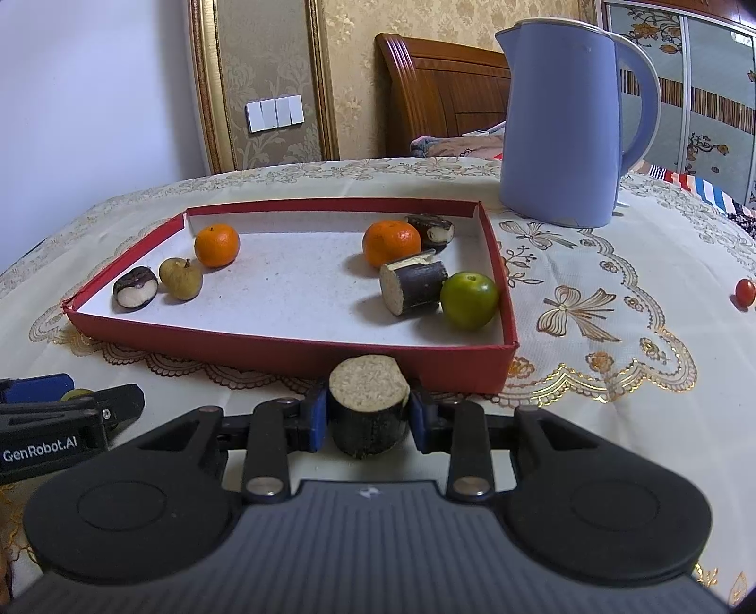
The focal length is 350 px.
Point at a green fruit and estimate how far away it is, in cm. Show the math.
Pixel: (468, 295)
Endpoints: (440, 298), (498, 304)
Span in the image = √((498 − 440)² + (304 − 298)²) = 58 px
Actual span ≈ 3.3 cm
Depth = focal length × actual span / span in the image = 350 × 3.3 / 58 = 19.9 cm
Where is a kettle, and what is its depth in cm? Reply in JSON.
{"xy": [565, 160], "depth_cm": 30.3}
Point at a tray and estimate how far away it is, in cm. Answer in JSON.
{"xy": [297, 303], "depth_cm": 24.1}
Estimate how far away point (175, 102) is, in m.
0.780
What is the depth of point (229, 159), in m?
0.874
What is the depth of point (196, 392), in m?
0.180
